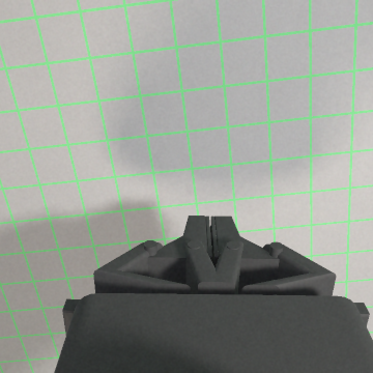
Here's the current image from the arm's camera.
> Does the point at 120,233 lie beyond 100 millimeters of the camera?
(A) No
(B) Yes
B
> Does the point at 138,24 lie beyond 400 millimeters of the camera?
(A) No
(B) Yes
A
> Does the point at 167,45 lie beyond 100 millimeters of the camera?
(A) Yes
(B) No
A
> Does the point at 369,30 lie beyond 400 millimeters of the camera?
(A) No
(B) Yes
A
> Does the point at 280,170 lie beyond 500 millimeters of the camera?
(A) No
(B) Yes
A
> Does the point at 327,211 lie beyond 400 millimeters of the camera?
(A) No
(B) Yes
A
